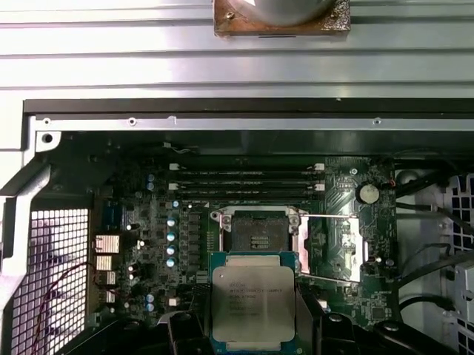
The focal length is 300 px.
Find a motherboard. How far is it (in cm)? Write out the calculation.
Position in the image: (181, 210)
Opposite edges: (95, 237), (395, 242)
Apparent size = √((395 - 95)² + (242 - 237)²) = 300 px
Physical size ≈ 30.0 cm
Depth = focal length × physical size / apparent size = 300 × 30.0 / 300 = 30.0 cm
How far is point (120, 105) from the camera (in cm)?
16.6
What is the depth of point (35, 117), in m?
0.168
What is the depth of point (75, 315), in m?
0.253
